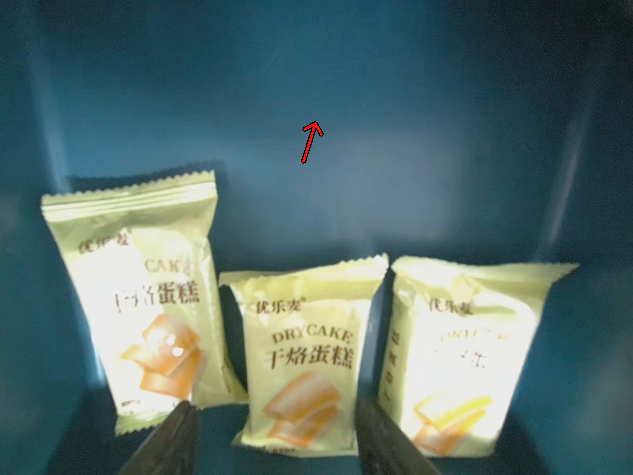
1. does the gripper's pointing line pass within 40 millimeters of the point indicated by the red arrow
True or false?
False
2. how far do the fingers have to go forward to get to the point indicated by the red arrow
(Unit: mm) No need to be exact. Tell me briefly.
Around 49 millimeters to go.
